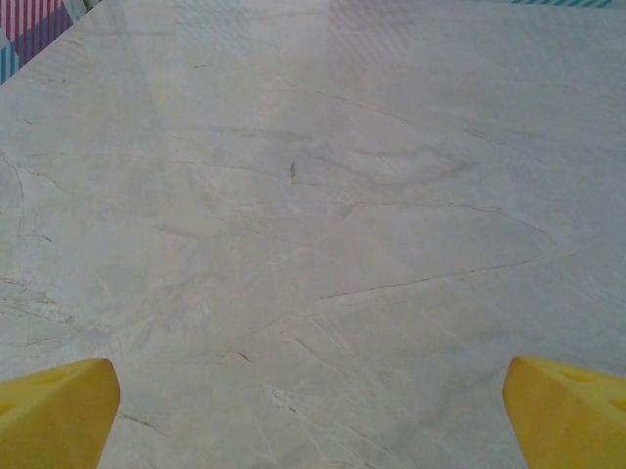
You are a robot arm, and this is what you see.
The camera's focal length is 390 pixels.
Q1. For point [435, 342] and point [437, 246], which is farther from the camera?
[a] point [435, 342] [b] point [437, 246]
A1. b

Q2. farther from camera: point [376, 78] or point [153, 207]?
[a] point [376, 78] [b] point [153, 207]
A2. a

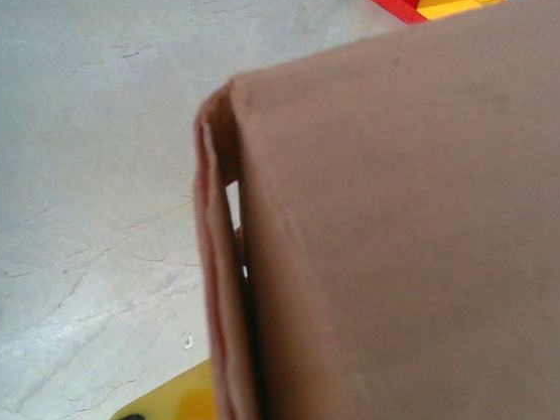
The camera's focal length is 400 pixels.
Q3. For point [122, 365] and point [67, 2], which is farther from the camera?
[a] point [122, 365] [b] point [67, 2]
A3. a

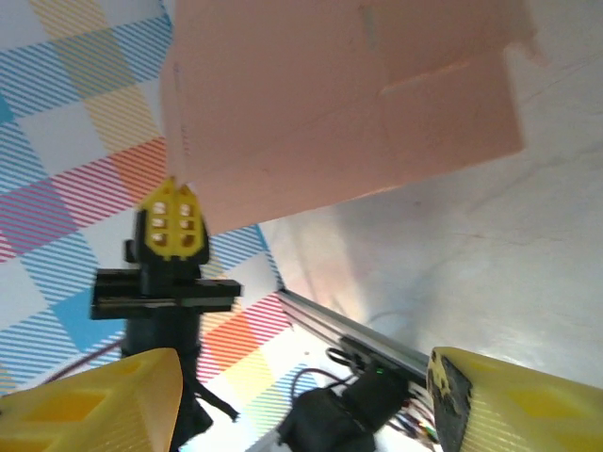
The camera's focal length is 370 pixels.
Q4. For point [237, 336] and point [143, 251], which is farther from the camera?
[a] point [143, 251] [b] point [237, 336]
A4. b

